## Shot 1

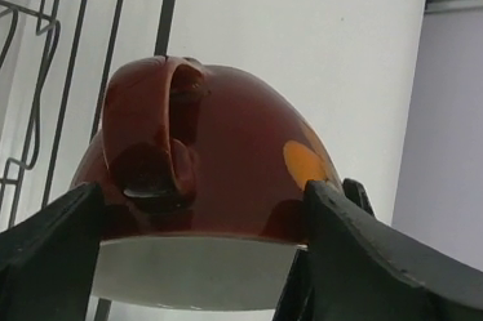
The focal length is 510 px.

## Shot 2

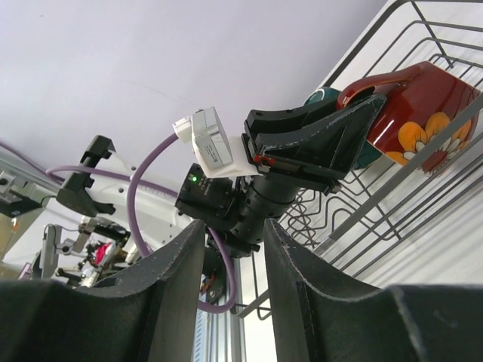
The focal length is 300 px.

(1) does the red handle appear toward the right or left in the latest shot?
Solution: Right.
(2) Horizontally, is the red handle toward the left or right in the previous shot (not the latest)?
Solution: Left.
